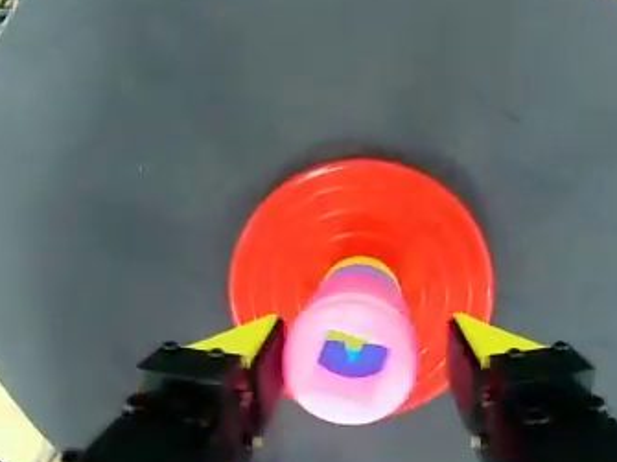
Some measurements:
Next, the distance between pixel (x=126, y=170) and the pink cylinder located at (x=345, y=365). Reply in plain English.
Taking depth into account, pixel (x=126, y=170) and the pink cylinder located at (x=345, y=365) are 260 mm apart.

Which of pixel (x=468, y=28) and the pink cylinder located at (x=345, y=365) is at the front, depth-wise? Reply in plain English.
Between the pink cylinder located at (x=345, y=365) and pixel (x=468, y=28), the nearer to the camera turns out to be the pink cylinder located at (x=345, y=365).

From this vantage point, how far off is pixel (x=168, y=219)? Reply in plain English.
In camera coordinates, pixel (x=168, y=219) has a depth of 283 mm.

Is pixel (x=126, y=170) in front of pixel (x=584, y=105), as seen from the camera? (yes/no)
No.

What depth does the camera see pixel (x=481, y=225) at? Reply in plain English.
The camera is separated from pixel (x=481, y=225) by 243 mm.

